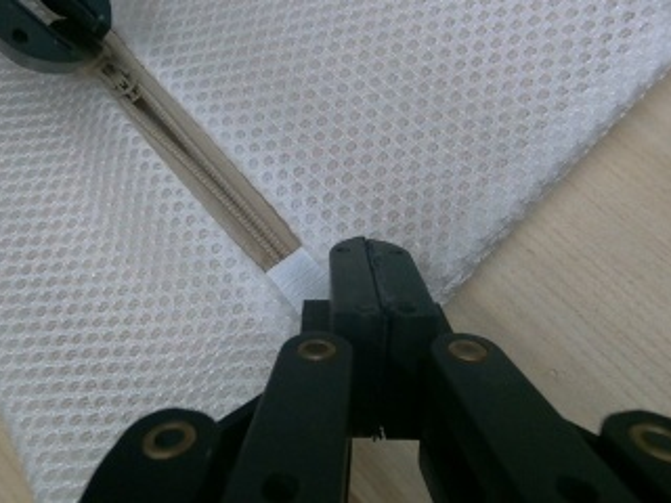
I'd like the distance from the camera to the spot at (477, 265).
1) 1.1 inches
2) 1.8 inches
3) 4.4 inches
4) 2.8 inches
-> 3)
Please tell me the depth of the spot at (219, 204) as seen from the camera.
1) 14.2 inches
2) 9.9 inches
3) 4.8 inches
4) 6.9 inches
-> 3)
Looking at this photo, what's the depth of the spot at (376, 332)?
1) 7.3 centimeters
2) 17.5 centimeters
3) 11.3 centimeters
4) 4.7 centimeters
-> 1)
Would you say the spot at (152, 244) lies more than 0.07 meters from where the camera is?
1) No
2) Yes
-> 2)
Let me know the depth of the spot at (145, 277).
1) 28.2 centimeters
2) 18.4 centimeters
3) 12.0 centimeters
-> 3)
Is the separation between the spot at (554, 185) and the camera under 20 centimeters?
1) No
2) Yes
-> 2)
